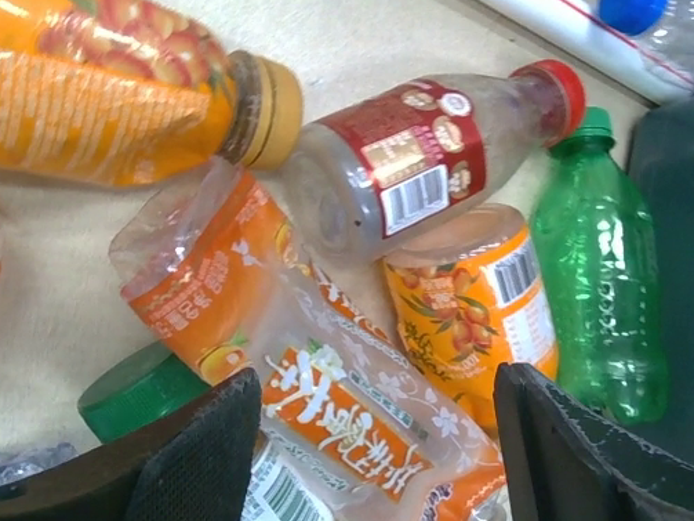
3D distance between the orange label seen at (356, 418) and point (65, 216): 12.2 cm
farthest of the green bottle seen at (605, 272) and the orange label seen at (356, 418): the green bottle
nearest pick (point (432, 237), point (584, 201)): point (432, 237)
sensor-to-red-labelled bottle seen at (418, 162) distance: 21.9 cm
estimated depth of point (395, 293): 25.1 cm
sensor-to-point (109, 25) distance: 16.4 cm
